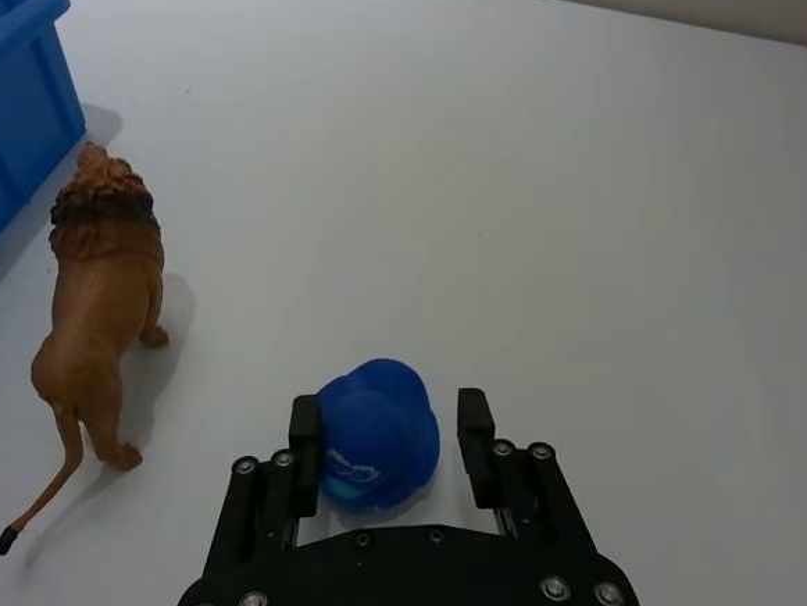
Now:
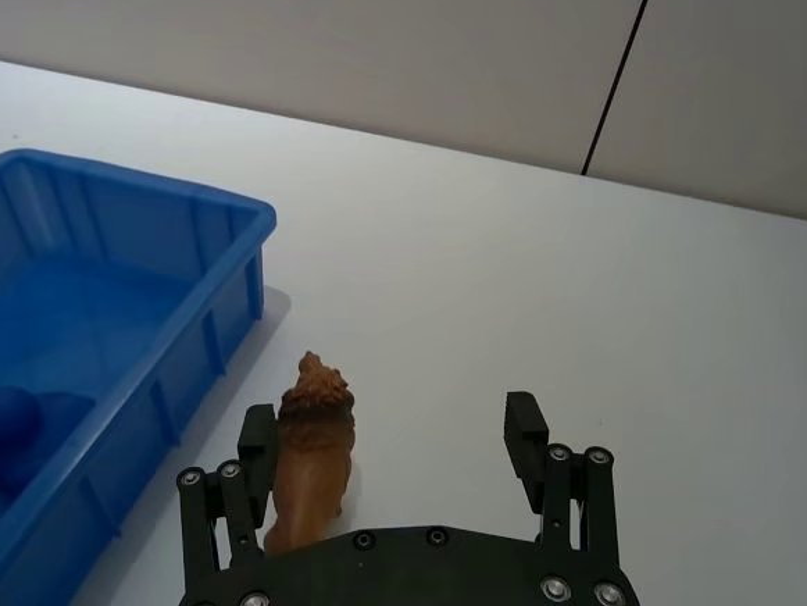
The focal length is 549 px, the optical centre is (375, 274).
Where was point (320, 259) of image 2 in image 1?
[163, 76]
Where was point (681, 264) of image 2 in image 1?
[584, 76]
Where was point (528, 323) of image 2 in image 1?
[409, 138]
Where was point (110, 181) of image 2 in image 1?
out of view
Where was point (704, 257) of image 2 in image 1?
[609, 69]
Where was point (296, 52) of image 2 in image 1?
out of view
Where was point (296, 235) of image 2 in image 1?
[135, 50]
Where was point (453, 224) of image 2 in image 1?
[330, 36]
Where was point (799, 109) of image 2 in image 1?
out of view
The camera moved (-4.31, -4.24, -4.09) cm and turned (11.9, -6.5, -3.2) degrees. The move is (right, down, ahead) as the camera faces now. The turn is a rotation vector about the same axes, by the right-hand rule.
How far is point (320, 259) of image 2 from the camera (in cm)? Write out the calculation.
Match in image 1: (163, 76)
Lens distortion: small
Without the rotation = (163, 76) rotated by (-11.9, 6.5, 3.2) degrees = (248, 193)
Parallax in x = 248 − 320 = -72 px
Pixels from centre = 248 − 375 = -127 px
Depth = (focal length × move right − pixels from centre × move ahead) / parallax = (549 × (-4.31) − (-127) × (-4.09)) / (-72) = (-2366.19 − 519.43) / (-72) = -2885.62 / (-72) = 40.1 cm
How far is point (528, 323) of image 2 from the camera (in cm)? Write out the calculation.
Match in image 1: (409, 138)
Lens distortion: small
Without the rotation = (409, 138) rotated by (-11.9, 6.5, 3.2) degrees = (475, 257)
Parallax in y = 257 − 323 = -66 px
Pixels from centre = 257 − 274 = -17 px
Depth = (focal length × move down − pixels from centre × move ahead) / parallax = (549 × (-4.24) − (-17) × (-4.09)) / (-66) = (-2327.76 − 69.53) / (-66) = -2397.29 / (-66) = 36.3 cm
